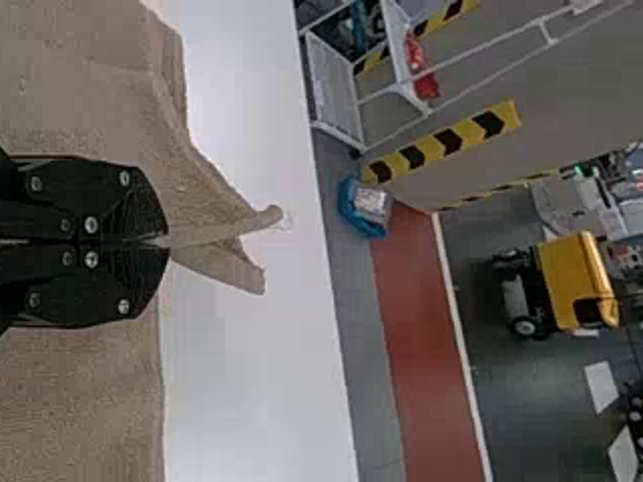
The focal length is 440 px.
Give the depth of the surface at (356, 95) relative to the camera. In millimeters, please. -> 2377 millimeters
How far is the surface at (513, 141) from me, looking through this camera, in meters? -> 2.057 meters
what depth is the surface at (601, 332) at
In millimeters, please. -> 7254 millimeters
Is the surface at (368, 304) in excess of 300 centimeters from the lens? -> no
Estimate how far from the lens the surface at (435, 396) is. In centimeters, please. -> 237.3 centimeters
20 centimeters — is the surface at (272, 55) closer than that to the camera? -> no
